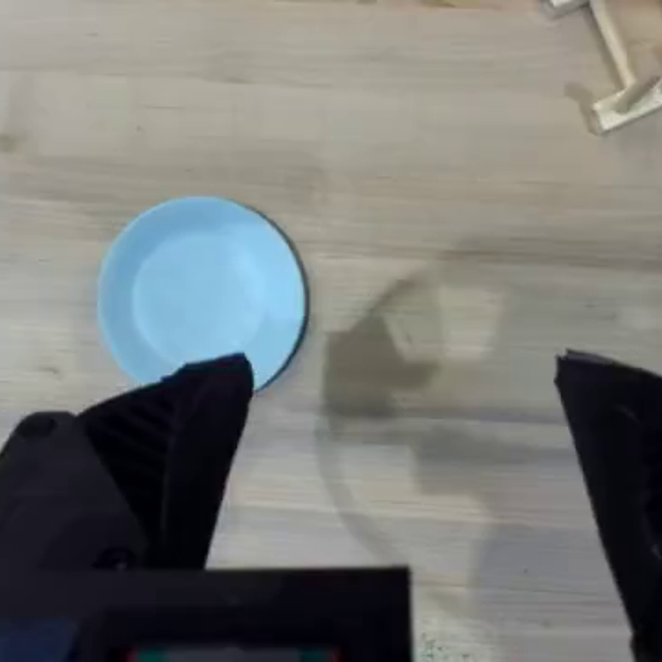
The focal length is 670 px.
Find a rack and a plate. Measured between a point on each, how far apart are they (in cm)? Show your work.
Rack: at (640, 83), depth ~ 35.0 cm
Plate: at (203, 296), depth ~ 37.3 cm
Gap across the image ~ 25.9 cm
Depth gap = 37.3 - 35.0 = 2.3 cm
Total distance = sqrt(gap across the image**2 + depth gap**2) = sqrt(25.9**2 + 2.3**2) = 26.0 cm
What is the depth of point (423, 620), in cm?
38.1
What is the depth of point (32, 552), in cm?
11.0
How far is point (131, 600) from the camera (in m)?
0.10
